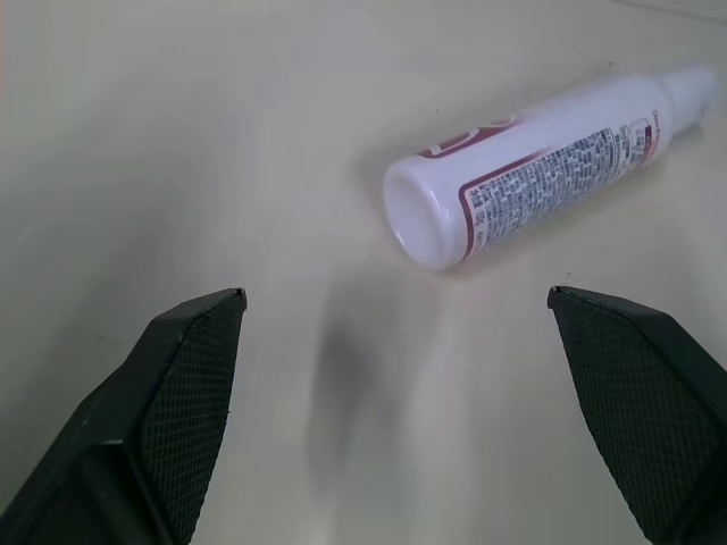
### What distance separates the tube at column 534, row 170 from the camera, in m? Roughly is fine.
Approximately 0.15 m

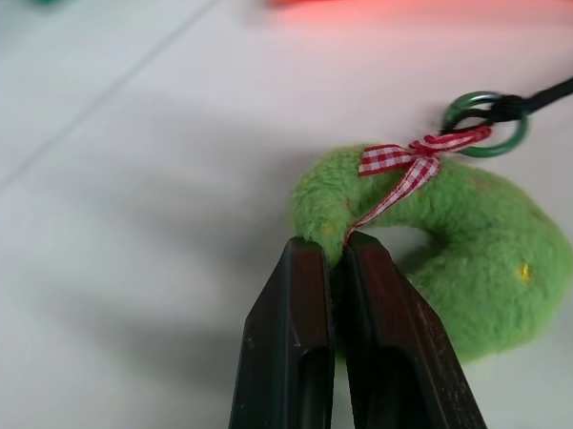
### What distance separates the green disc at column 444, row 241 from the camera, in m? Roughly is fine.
Approximately 0.10 m

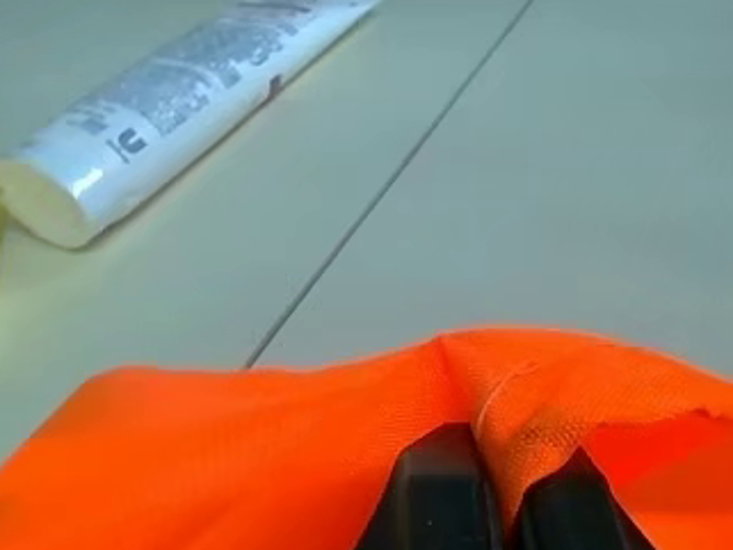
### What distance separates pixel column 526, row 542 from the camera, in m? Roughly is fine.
Approximately 0.07 m

